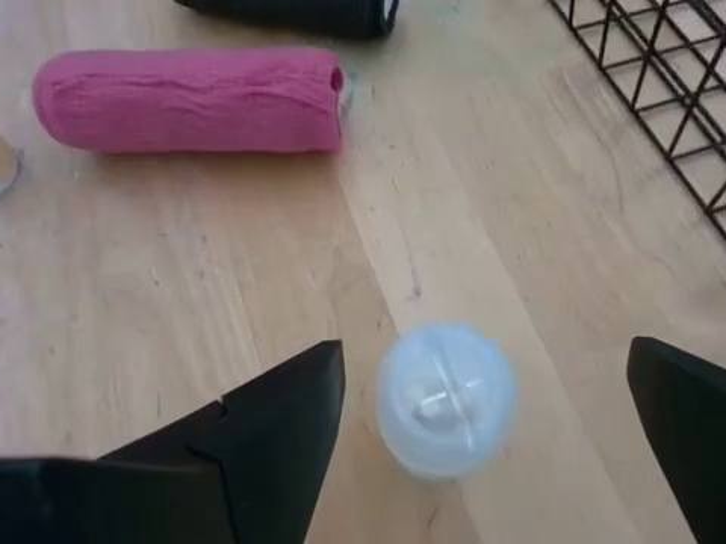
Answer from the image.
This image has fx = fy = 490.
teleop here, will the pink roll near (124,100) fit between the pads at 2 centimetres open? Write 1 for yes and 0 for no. 0
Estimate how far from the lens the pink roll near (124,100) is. Its depth is about 0.167 metres.
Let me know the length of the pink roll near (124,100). Probably 0.104 metres.
